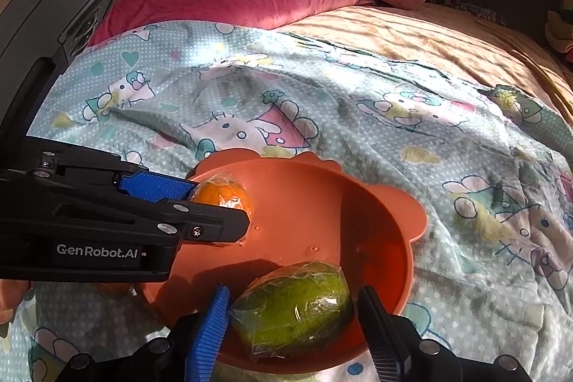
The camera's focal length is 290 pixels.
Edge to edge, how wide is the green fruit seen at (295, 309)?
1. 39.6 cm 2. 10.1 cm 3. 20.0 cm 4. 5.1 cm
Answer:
4
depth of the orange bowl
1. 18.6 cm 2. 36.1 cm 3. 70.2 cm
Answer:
1
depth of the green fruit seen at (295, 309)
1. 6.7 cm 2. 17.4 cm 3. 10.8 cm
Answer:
3
